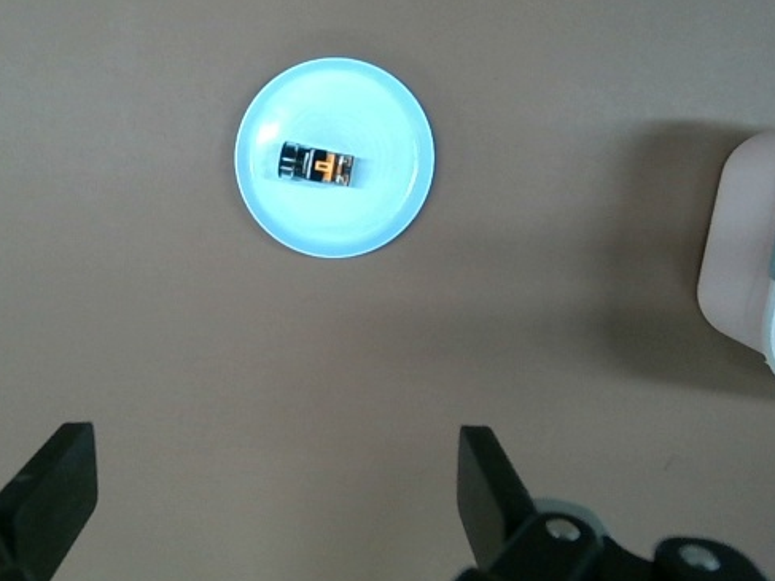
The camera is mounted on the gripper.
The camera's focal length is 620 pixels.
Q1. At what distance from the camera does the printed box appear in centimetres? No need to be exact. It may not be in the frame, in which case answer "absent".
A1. absent

